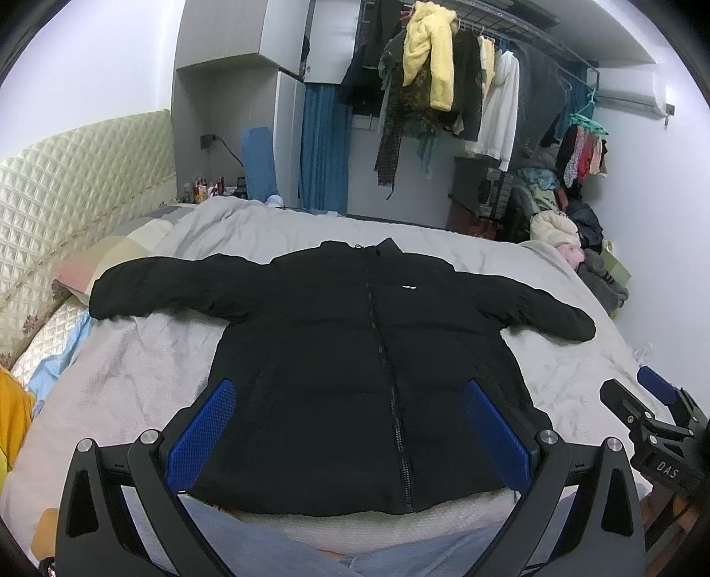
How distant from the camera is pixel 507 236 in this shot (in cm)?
185.4

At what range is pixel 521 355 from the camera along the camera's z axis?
1.712 feet

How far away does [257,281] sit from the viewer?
57.8cm

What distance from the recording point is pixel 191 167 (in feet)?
3.99

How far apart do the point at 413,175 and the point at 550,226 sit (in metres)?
1.27

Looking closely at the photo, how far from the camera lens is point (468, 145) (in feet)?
3.84

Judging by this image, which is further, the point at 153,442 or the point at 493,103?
the point at 493,103

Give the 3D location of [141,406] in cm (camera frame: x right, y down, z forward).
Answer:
(-34.8, 18.1, 33.7)

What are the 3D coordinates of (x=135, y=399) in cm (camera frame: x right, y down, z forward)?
(-37.1, 17.4, 34.5)

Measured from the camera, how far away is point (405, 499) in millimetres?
254

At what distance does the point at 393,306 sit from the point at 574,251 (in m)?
1.69

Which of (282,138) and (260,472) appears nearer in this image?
(260,472)

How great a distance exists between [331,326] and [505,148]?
143.0 cm

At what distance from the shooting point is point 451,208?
2361mm

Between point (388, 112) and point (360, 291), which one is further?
point (388, 112)

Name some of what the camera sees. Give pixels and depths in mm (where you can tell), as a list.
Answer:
- yellow cloth (13,417)
- black puffer jacket (346,355): 444 mm
- quilted headboard (67,187)
- grey bed cover (147,364): 394 mm

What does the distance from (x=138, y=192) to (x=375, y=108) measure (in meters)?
1.78

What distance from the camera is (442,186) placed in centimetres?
229.8
